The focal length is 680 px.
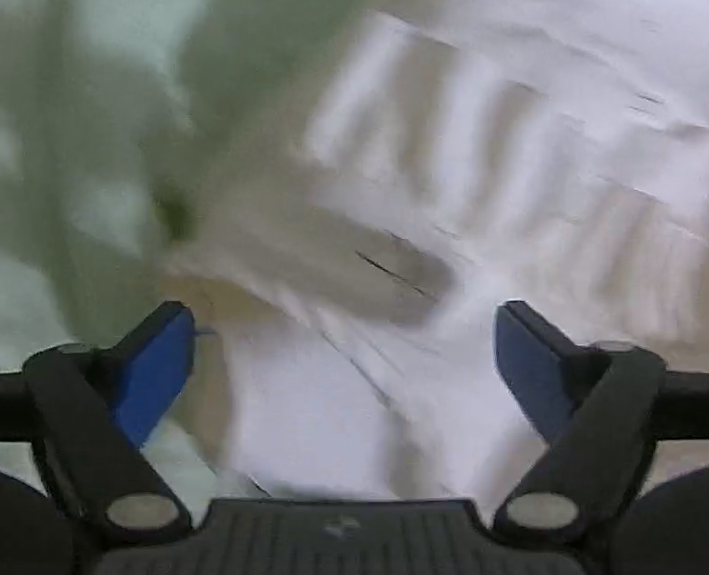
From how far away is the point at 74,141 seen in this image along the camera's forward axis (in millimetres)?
183

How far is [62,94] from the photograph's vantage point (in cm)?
18.3

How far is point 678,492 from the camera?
6.5cm

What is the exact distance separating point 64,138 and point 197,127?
0.042 m

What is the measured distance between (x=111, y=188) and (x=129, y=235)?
0.58 inches

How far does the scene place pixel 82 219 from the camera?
7.17 inches

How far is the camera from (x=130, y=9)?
190 millimetres

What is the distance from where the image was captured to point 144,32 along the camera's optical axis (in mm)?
193

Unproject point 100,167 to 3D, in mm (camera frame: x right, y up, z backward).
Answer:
(-74, 33, -185)

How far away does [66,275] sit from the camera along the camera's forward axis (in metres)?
0.182

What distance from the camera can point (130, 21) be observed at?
0.625ft

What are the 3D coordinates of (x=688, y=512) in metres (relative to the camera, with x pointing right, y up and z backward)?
(0.034, -0.025, -0.062)

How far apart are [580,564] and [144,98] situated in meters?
0.180

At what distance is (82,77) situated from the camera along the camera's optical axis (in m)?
0.185

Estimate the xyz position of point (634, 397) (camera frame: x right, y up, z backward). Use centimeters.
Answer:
(3.7, -1.6, -8.6)

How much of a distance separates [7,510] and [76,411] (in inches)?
0.84
